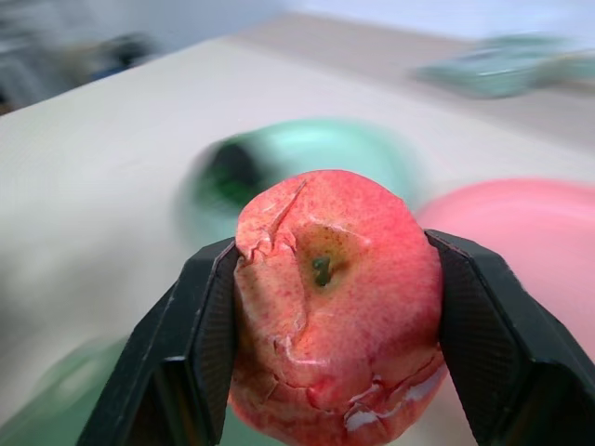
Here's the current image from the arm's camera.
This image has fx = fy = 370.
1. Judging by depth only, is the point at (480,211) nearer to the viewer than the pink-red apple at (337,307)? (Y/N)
N
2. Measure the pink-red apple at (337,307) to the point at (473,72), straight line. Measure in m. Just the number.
0.424
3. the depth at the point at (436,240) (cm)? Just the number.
8.7
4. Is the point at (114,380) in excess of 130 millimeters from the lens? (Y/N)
N
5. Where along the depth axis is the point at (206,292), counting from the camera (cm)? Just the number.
6.9
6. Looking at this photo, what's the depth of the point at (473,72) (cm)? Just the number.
40.7
